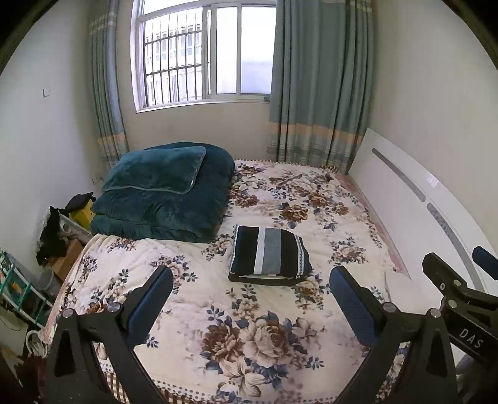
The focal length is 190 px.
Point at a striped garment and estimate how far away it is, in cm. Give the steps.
Pixel: (267, 255)
Edges: (233, 252), (309, 260)
Span in pixels = sqrt((309 - 233)^2 + (260 - 252)^2) = 76 px
Real span: about 29.2 cm
Depth = focal length * real span / span in pixels = 190 * 29.2 / 76 = 73.0 cm
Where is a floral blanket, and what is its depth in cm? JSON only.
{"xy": [222, 340], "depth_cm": 53.5}
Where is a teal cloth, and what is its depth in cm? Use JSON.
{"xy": [171, 170], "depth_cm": 97.4}
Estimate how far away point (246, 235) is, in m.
0.761
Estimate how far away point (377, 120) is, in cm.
115.2
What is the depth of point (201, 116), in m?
1.473
